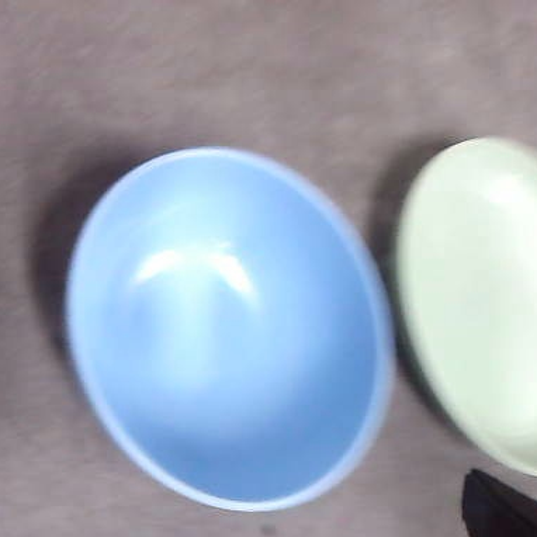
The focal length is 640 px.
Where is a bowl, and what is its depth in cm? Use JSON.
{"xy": [229, 326], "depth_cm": 29.1}
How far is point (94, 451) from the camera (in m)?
0.257
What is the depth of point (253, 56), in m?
0.339
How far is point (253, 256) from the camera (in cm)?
29.3
